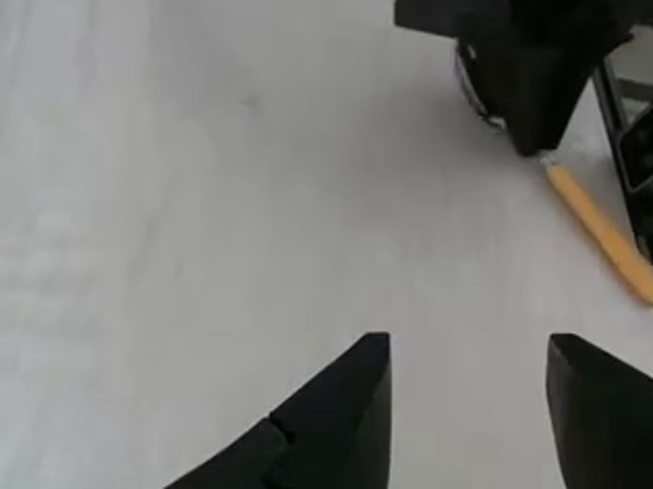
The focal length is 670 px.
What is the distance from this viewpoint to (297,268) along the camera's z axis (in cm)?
34.3

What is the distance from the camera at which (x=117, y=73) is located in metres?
0.38

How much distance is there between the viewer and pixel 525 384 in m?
0.34

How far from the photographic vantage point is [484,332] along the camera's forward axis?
1.135 ft

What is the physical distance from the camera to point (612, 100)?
17.63 inches

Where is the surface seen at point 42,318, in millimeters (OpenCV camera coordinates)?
(-122, 32, 309)

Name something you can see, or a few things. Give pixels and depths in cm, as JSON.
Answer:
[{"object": "orange handle", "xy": [606, 235], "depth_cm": 37.9}]

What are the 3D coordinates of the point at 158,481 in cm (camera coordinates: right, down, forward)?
(-6.8, 9.8, 28.5)

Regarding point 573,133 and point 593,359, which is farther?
point 573,133

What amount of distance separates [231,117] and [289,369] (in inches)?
5.79

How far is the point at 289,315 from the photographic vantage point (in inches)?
13.01

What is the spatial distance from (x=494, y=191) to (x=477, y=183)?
1.1cm

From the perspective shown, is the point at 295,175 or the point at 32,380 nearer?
the point at 32,380

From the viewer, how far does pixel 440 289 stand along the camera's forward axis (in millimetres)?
353

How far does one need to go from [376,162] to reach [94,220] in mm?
151

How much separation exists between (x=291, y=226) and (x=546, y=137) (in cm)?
15.2

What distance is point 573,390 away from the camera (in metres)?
0.09
